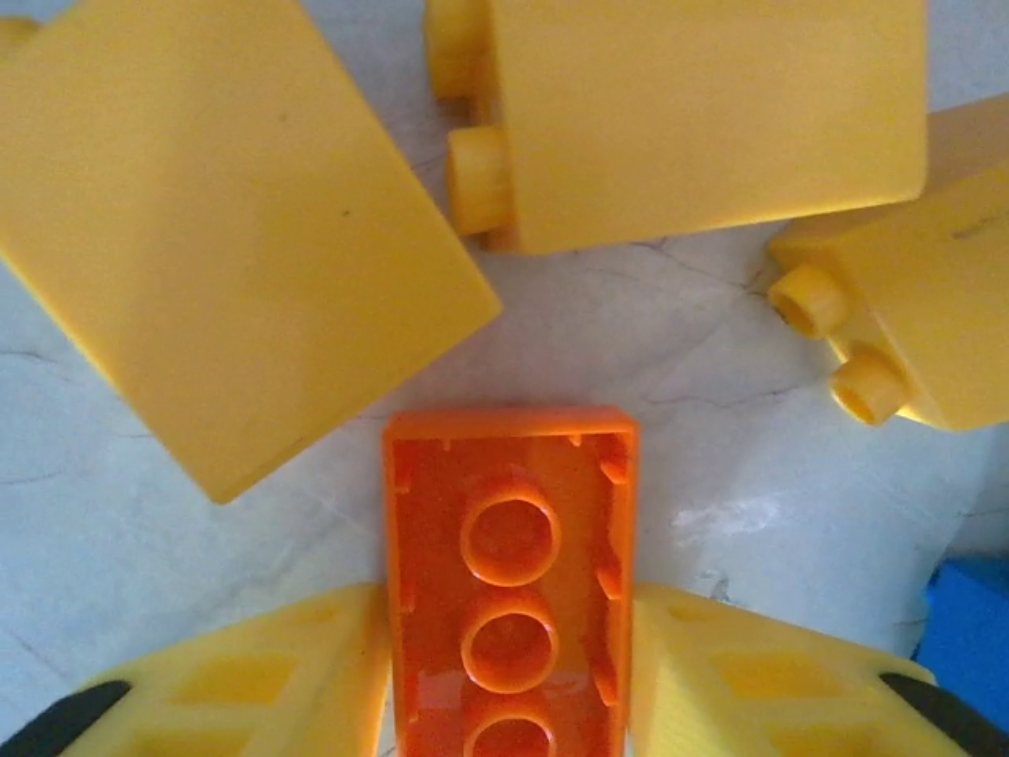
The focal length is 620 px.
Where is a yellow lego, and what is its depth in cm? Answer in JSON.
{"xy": [215, 216], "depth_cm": 5.0}
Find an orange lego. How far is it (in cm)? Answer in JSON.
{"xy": [510, 503], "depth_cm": 8.5}
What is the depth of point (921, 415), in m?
0.08
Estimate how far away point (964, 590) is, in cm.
9.4
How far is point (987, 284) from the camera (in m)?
0.07
